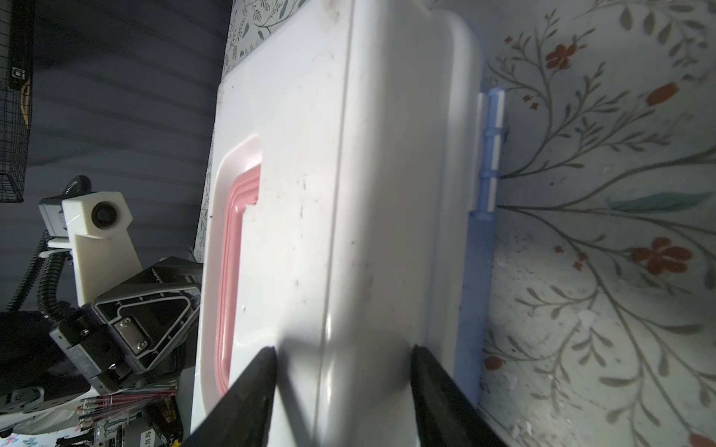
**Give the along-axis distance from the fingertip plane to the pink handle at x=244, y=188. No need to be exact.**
0.06 m

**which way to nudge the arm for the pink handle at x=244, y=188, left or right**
left

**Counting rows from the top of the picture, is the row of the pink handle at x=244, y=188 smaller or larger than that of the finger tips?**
smaller

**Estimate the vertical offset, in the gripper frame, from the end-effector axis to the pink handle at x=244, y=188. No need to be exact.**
up by 0.04 m

